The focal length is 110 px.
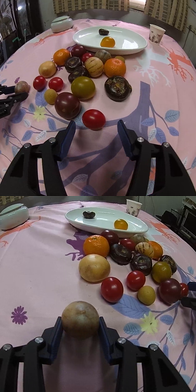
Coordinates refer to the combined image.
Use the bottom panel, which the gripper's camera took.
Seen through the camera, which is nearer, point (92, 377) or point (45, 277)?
point (92, 377)

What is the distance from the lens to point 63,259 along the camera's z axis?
0.596ft

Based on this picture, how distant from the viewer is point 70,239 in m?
0.219

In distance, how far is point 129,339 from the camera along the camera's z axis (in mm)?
119

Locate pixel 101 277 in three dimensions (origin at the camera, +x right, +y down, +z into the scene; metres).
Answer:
(0.005, -0.022, 0.152)

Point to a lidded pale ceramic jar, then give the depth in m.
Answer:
(13, 216), 0.233 m

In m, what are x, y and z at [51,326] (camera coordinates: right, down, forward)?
(-0.053, 0.038, 0.116)

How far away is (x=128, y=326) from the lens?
13.0cm

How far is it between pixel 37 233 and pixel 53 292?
0.209m

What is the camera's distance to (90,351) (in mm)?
107

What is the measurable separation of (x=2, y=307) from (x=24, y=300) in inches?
1.51

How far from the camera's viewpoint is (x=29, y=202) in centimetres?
59.2

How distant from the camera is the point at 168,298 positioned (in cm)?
14.1

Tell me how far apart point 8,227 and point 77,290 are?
0.399 meters

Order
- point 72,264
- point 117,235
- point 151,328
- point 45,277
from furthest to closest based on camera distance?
point 117,235
point 72,264
point 45,277
point 151,328

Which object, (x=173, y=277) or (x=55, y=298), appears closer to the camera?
(x=55, y=298)

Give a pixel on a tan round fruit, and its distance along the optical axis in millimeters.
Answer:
(80, 318), 96 millimeters

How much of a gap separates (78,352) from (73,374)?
0.025 m

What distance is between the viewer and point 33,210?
37.1 cm
